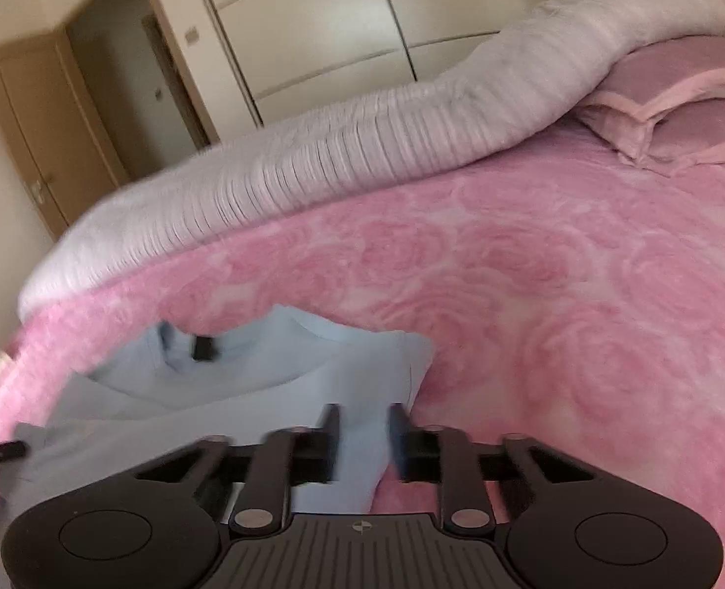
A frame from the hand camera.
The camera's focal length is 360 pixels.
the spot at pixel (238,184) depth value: 21.5 inches
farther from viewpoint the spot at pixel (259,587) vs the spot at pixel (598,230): the spot at pixel (598,230)
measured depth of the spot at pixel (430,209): 16.4 inches
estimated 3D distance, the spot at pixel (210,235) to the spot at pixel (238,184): 4.1 inches
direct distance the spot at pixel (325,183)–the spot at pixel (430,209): 6.9 inches
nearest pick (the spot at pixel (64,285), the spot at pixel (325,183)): the spot at pixel (325,183)
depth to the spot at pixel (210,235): 23.1 inches
